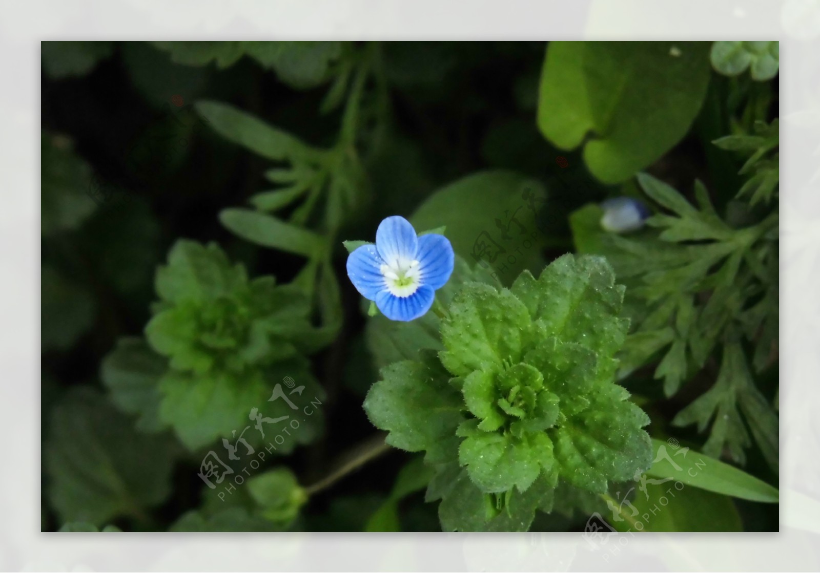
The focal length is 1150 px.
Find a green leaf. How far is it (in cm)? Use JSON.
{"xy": [621, 101], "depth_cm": 13.1}
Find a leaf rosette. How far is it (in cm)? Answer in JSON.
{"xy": [520, 398], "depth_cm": 10.7}
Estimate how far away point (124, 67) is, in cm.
13.1
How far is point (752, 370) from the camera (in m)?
0.127
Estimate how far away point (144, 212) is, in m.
0.144
